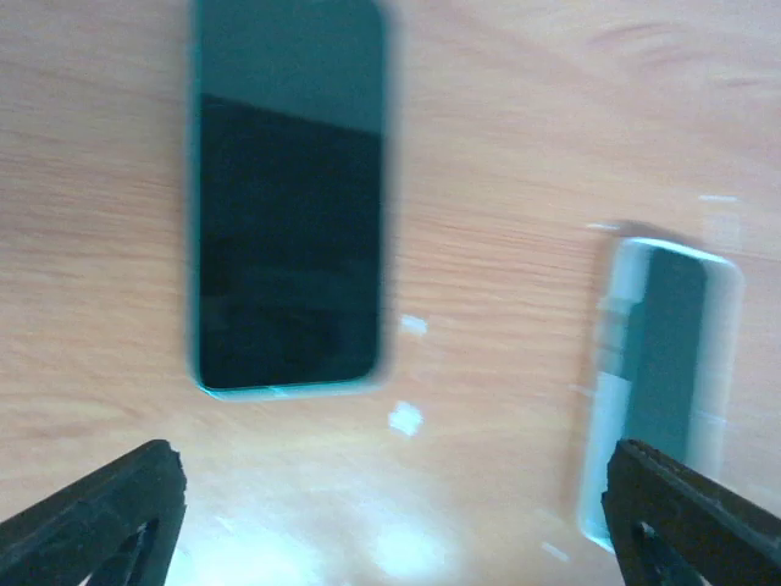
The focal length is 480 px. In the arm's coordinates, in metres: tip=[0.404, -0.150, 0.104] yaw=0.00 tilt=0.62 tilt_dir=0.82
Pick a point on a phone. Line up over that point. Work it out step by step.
Phone: at (288, 125)
Spot straight below the gripper: (280, 387)
Gap right in the picture ≈ 0.002 m
Gap up in the picture ≈ 0.101 m
Picture right, in the arm's axes = (cos(yaw), sin(yaw)) = (cos(0.00), sin(0.00)) = (1.000, 0.000)
Picture up, in the arm's axes = (-sin(yaw), cos(yaw)) = (0.000, 1.000)
Move = gap right × picture right + gap up × picture up = 0.002 × (1.000, 0.000) + 0.101 × (0.000, 1.000) = (0.002, 0.101) m
Goal = tip + move = (0.404, -0.150) + (0.002, 0.101) = (0.406, -0.049) m
Distance to move = √(0.002² + 0.101²) = 0.101 m
Lined up to begin with (within 0.02 m)? 0.101 ≥ 0.02, so no
